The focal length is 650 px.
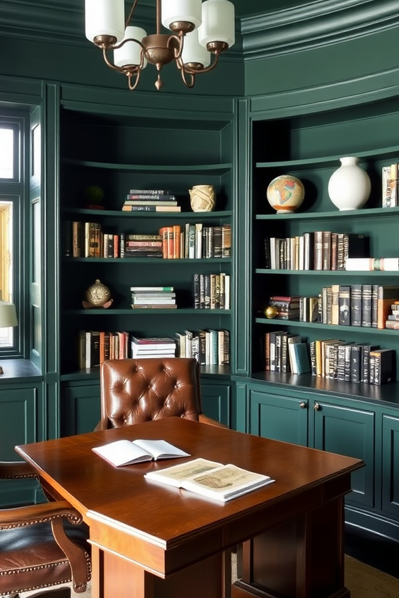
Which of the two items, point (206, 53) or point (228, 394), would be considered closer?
point (206, 53)

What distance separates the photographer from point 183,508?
207 centimetres

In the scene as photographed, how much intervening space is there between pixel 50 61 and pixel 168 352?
199cm

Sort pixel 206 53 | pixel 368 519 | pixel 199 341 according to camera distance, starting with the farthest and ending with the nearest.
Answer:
pixel 199 341 → pixel 368 519 → pixel 206 53

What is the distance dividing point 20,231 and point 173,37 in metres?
2.45

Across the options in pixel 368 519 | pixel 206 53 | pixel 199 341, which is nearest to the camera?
pixel 206 53

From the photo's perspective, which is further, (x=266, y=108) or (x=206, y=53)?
(x=266, y=108)

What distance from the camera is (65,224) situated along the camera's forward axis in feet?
13.3

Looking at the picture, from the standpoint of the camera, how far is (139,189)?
4.46m

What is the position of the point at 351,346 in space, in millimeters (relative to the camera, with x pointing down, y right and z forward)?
(287, 930, 4048)

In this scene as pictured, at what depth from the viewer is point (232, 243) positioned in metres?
4.29

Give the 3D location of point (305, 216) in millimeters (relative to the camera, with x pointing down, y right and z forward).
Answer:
(-508, 644, 4005)

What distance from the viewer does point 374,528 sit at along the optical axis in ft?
11.9

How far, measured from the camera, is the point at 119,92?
4.06 meters

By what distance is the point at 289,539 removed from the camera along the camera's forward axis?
2.69 meters

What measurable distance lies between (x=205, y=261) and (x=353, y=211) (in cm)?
105

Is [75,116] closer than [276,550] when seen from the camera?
No

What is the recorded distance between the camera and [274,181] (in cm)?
420

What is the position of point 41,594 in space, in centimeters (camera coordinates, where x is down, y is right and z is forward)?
(121, -65, 264)

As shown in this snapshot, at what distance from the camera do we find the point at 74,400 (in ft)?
13.1

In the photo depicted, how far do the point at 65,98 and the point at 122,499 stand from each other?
8.77 ft

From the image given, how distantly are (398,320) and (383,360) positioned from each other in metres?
0.29

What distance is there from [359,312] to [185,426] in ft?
4.61
